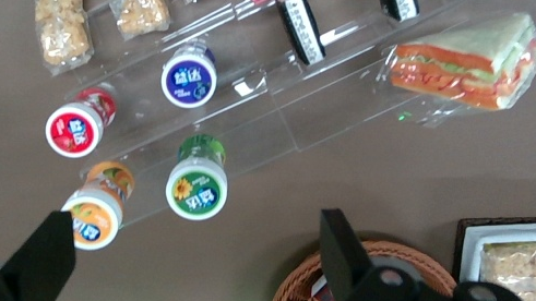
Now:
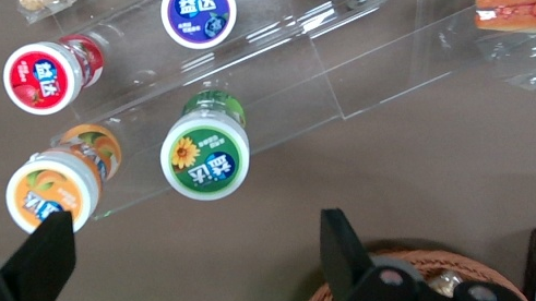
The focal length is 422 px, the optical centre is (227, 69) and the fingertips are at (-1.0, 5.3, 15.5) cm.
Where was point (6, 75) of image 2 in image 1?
[47, 129]
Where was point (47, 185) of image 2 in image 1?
[87, 213]
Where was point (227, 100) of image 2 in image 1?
[211, 143]
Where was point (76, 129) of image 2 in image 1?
[100, 166]
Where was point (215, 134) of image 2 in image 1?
[202, 176]
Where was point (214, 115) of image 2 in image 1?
[202, 161]
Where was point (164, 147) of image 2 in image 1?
[168, 185]
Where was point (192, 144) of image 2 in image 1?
[187, 183]
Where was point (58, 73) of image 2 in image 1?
[86, 127]
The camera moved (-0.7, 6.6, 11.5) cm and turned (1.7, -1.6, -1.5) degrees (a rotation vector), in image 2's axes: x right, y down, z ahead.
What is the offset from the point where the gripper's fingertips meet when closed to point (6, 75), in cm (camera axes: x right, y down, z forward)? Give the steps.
Same point in image 1: (47, 129)
Lens distortion: small
Corrected for the turn = (47, 129) rotated by (-1.7, 1.6, 1.5) degrees = (58, 137)
Disparity in y = 137 − 75 = 62 px
Pixels from centre = 137 − 69 = 68 px
Depth = (focal length × move down − pixels from centre × move ahead) ÷ disparity = (422 × 6.6 − 68 × 11.5) ÷ 62 = (2785.2 − 782) ÷ 62 = 2003.2 ÷ 62 = 32.3 cm
Right of the camera ≈ -17.1 cm
Down from the camera ≈ 0.5 cm
From the fingertips = (right, down, depth) − fingertips = (-17.1, 0.5, 32.3) − (-1.0, 5.3, 15.5) = (-16.1, -4.8, 16.8) cm
Between the fingers? no
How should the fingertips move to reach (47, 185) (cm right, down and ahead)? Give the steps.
Same point in image 1: (87, 213)
Lens distortion: small
Corrected for the turn = (87, 213) rotated by (-1.7, 1.6, 1.5) degrees = (95, 222)
Disparity in x = 95 − 47 = 48 px
Pixels from centre = 95 − 227 = -132 px
Depth = (focal length × move right − pixels from centre × move ahead) ÷ disparity = (422 × (-0.7) − (-132) × 11.5) ÷ 48 = (-295.4 − (-1518)) ÷ 48 = 1222.6 ÷ 48 = 25.5 cm
Right of the camera = (x − centre x) × depth ÷ focal length = (47 − 227) × 25.5 ÷ 422 = -10.9 cm
Down from the camera = (y − centre y) × depth ÷ focal length = (185 − 69) × 25.5 ÷ 422 = 7.0 cm
From the fingertips = (right, down, depth) − fingertips = (-10.9, 7.0, 25.5) − (-1.0, 5.3, 15.5) = (-9.9, 1.7, 10.0) cm
Between the fingers? no
